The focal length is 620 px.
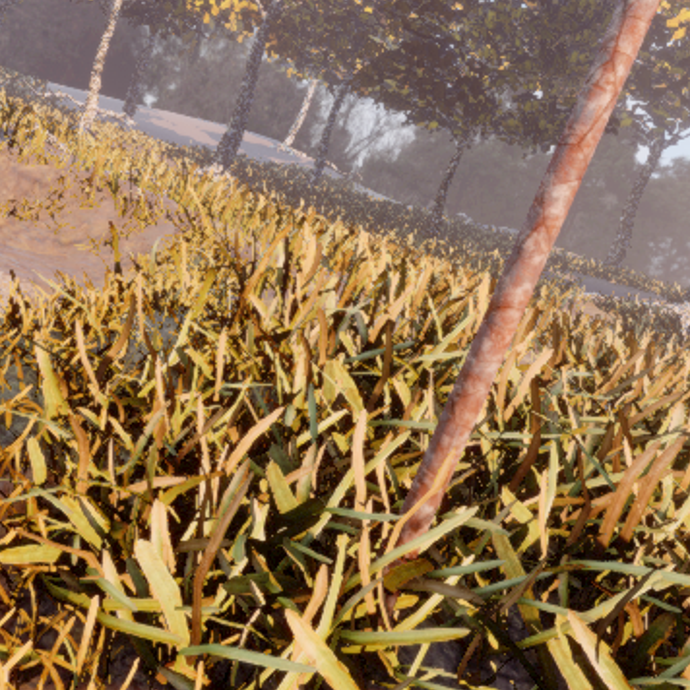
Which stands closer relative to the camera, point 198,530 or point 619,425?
point 198,530

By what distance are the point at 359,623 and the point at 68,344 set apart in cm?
302

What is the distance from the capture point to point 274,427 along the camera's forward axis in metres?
4.01

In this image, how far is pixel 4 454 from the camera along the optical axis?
11.9ft

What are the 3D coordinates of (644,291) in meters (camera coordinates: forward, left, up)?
(42.75, -18.67, 3.78)

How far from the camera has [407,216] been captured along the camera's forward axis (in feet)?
149

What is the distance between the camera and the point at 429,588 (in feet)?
10.5

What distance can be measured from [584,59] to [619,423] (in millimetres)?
32650

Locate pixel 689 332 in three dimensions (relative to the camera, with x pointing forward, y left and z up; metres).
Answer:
(23.11, -11.40, 0.65)

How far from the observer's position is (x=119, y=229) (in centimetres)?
1242

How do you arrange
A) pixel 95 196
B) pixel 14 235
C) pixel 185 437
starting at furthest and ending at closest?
pixel 95 196 > pixel 14 235 > pixel 185 437

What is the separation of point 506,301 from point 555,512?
5.93ft

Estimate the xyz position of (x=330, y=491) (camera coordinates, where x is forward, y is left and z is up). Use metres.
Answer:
(4.60, 0.14, -1.01)

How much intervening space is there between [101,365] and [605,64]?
351 cm

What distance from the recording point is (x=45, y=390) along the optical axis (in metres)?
3.95

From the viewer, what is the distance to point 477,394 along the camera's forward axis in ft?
10.4

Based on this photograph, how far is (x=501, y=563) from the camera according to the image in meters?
3.23

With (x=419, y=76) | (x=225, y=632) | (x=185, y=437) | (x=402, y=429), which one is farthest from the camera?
(x=419, y=76)

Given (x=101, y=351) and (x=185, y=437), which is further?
(x=101, y=351)

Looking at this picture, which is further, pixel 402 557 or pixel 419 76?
pixel 419 76

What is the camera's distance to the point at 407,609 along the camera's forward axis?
384cm

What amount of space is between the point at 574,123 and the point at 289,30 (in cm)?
4354

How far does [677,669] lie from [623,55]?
108 inches
